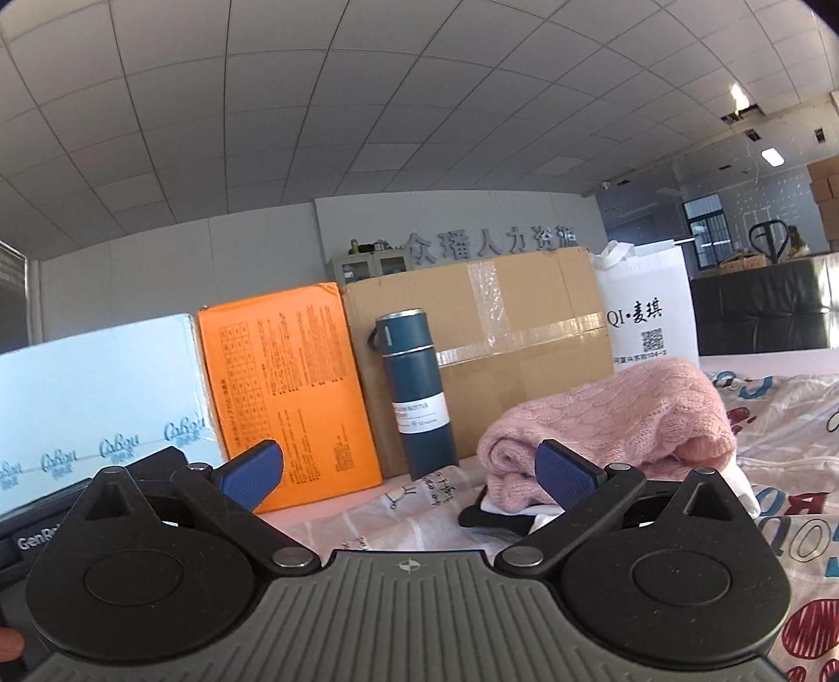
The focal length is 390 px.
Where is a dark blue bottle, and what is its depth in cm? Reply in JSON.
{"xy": [400, 334], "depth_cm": 46.0}
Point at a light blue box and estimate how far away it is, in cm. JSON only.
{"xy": [85, 403], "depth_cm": 33.4}
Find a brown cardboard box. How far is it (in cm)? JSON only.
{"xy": [517, 325], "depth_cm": 57.1}
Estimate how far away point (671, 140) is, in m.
3.471
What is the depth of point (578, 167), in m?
4.341
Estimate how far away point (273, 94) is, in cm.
207.3
